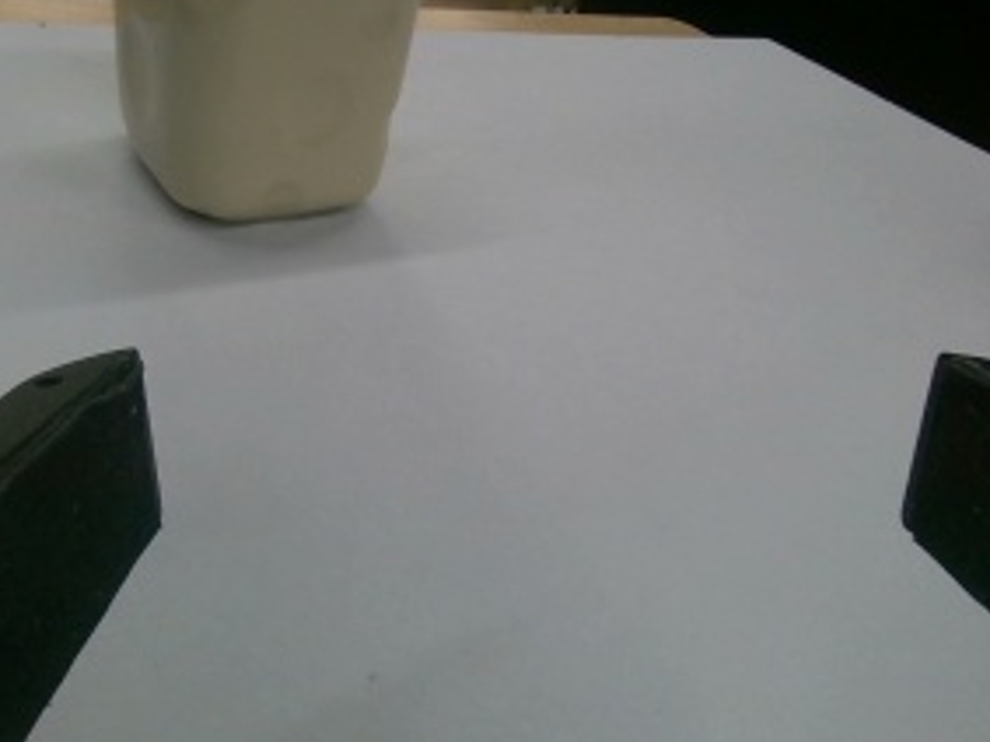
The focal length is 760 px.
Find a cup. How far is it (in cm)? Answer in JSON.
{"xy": [267, 82], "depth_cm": 22.8}
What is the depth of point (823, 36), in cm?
116.1
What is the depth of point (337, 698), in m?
0.151
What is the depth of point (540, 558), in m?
0.189
